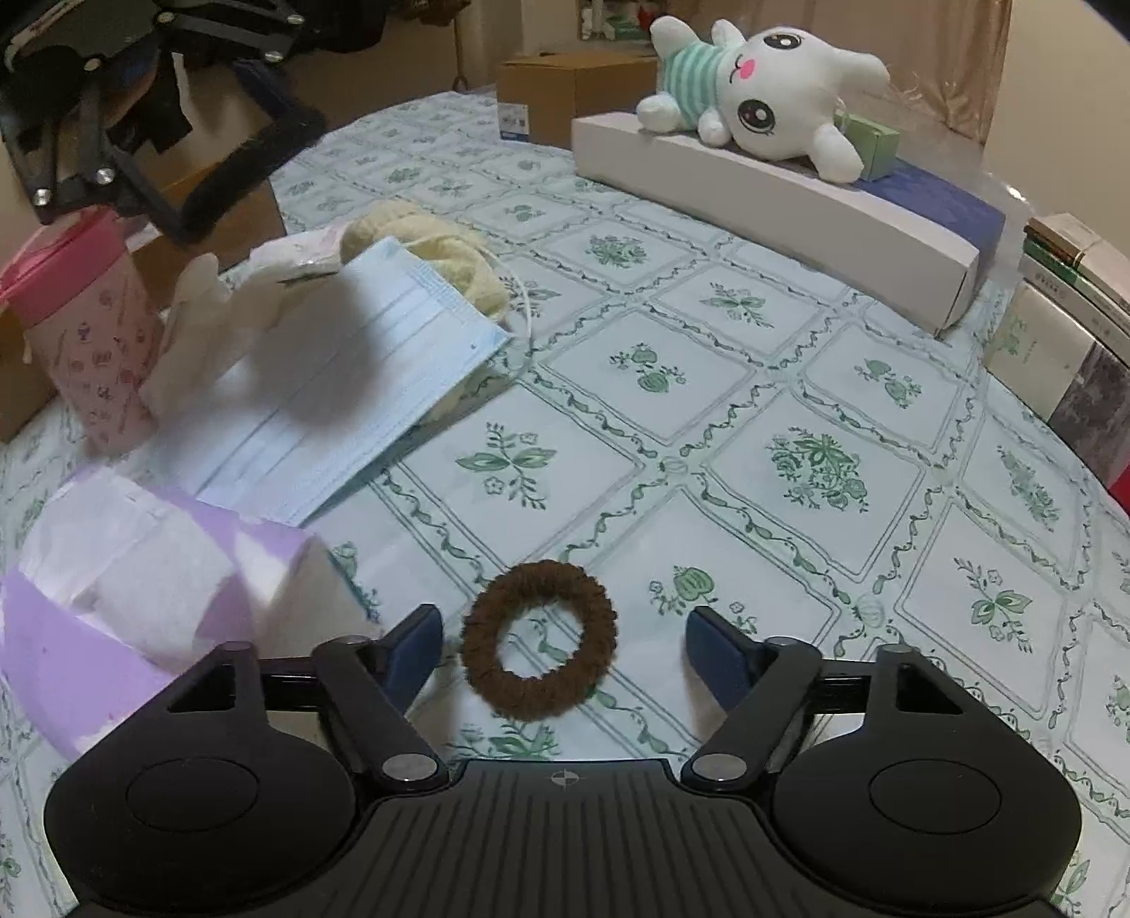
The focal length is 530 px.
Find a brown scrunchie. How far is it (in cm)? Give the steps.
Location: (523, 587)
Edge pixels: (486, 700), (591, 578)
Apparent size = √((591 - 486)² + (700 - 578)²) = 161 px
True size ≈ 5.2 cm
Depth = focal length × true size / apparent size = 530 × 5.2 / 161 = 17.1 cm
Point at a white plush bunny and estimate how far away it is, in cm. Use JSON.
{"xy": [770, 90], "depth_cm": 27.1}
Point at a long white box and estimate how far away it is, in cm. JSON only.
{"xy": [884, 250], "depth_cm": 27.0}
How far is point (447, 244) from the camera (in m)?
0.256
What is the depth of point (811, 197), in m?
0.290
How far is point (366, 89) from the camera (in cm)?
123.1
